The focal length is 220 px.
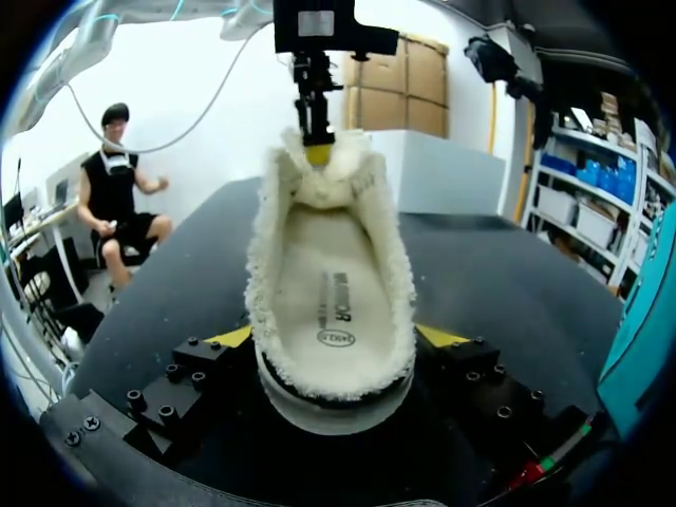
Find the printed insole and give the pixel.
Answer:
(336, 306)

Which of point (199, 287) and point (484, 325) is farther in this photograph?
point (199, 287)

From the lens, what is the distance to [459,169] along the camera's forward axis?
0.363 m

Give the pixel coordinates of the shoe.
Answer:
(333, 275)

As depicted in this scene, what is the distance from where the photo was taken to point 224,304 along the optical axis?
147 mm

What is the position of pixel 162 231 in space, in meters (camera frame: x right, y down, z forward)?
(-1.035, -0.110, 1.015)

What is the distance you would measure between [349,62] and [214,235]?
1501 mm

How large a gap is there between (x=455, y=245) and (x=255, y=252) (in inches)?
10.06

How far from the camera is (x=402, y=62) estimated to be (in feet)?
3.639

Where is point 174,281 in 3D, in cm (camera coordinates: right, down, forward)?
(-14.9, 2.8, 16.3)

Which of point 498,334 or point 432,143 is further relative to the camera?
point 432,143

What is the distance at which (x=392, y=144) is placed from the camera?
35.8 cm

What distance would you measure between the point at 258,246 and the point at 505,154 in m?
2.341

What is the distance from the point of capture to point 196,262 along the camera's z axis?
0.641 ft

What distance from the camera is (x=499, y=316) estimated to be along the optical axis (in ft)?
0.474

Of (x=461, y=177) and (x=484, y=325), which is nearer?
(x=484, y=325)

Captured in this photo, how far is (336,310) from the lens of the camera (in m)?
0.114

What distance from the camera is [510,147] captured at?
145.0cm

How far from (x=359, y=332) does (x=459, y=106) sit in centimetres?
197.0
